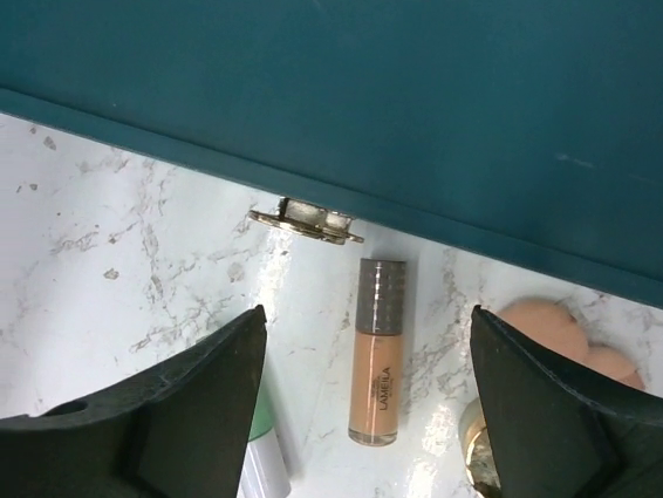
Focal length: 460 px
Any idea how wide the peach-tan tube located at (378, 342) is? 30 millimetres
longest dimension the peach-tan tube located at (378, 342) 116 millimetres
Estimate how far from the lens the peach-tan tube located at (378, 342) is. 282 millimetres
